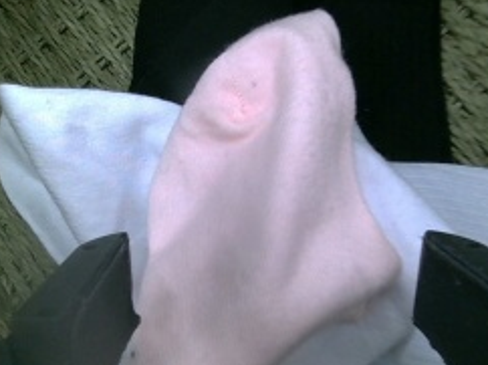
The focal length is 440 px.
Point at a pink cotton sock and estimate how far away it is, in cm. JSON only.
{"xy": [273, 263], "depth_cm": 10.4}
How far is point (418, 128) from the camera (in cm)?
16.1
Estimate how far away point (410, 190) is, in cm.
13.1
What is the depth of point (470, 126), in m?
0.162
